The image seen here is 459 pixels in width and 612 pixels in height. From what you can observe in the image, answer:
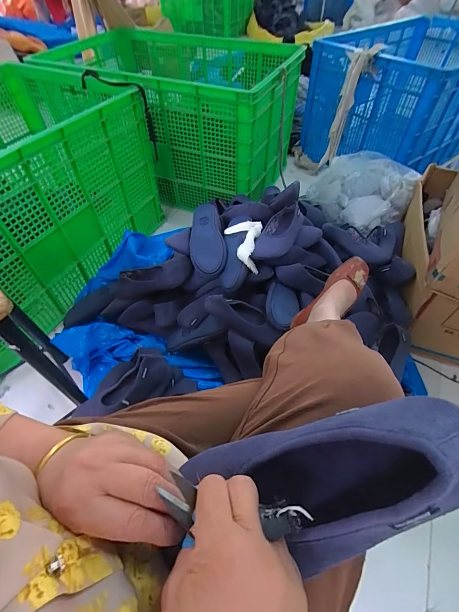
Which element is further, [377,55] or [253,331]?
[377,55]

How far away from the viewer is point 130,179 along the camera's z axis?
116.7 cm

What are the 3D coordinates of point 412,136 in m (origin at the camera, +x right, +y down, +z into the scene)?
(0.841, -0.779, 1.363)

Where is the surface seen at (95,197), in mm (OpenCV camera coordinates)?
(-465, -377, 1034)

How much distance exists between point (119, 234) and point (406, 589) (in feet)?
4.499

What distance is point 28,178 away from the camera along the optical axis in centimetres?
80.0

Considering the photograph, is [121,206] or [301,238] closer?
[301,238]

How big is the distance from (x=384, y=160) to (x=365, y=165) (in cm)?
7.9

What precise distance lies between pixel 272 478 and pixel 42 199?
96.3 centimetres

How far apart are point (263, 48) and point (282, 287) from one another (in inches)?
51.95

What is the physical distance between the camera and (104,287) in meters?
1.079

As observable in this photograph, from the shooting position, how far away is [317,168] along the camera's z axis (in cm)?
171.2

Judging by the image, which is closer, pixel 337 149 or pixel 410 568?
pixel 410 568

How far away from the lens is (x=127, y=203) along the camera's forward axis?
1.183 metres

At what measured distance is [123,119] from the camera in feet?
3.413

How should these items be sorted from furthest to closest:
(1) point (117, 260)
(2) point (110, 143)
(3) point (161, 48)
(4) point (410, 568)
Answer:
(3) point (161, 48), (1) point (117, 260), (2) point (110, 143), (4) point (410, 568)

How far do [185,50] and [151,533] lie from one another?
6.837 feet

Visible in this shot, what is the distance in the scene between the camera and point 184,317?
0.921 metres

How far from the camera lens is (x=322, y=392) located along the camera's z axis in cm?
28.1

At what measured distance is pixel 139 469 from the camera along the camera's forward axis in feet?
0.707

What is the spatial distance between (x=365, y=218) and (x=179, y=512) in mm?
1269

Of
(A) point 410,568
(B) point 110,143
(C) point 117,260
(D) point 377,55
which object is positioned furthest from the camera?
(D) point 377,55

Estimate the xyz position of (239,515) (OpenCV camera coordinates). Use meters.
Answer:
(0.006, 0.134, 0.189)
